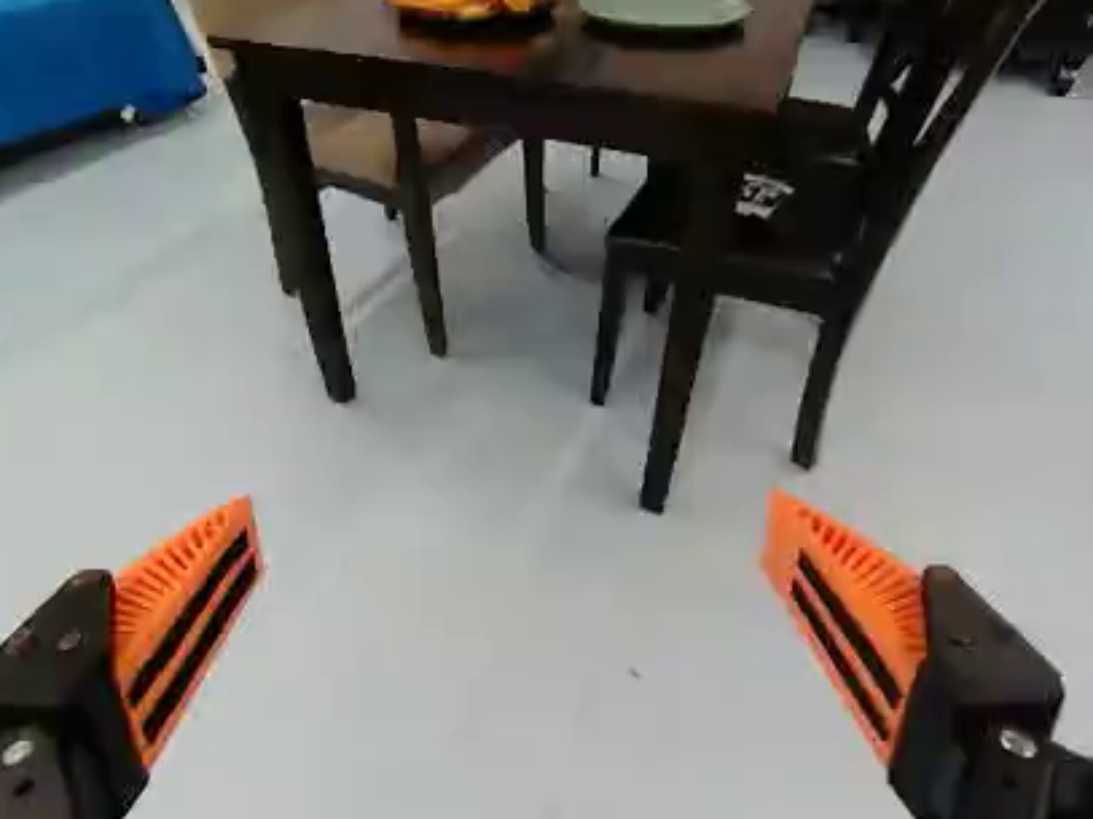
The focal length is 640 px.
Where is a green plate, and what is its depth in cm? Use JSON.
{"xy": [627, 9], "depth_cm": 95.0}
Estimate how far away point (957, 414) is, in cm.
129.4
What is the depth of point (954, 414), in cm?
129.4
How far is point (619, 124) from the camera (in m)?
0.751
